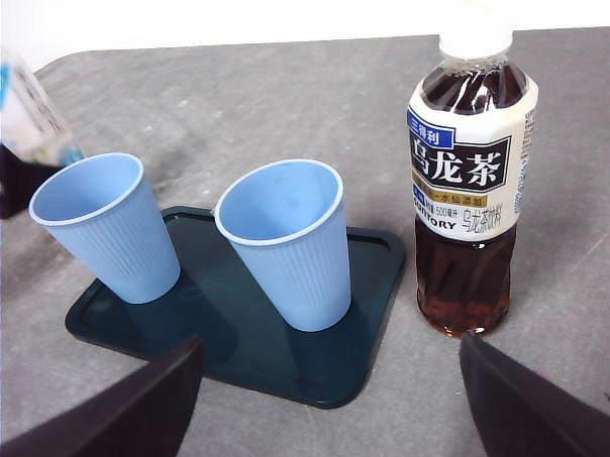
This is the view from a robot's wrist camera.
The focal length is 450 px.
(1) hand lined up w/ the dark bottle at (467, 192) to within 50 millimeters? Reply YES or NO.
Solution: NO
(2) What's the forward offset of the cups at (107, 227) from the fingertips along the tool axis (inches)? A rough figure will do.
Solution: 8 inches
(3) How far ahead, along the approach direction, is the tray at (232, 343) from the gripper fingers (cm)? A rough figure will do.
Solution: 18 centimeters
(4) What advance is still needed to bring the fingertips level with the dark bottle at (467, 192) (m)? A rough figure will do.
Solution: 0.11 meters
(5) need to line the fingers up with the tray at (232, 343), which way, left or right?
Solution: left
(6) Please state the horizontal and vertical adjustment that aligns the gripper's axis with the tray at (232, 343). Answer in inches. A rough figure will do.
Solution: left: 3 inches and down: 5 inches
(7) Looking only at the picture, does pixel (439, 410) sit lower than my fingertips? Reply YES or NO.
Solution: YES
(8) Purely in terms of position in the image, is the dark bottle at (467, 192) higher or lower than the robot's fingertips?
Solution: higher
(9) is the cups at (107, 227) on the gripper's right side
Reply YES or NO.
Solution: NO
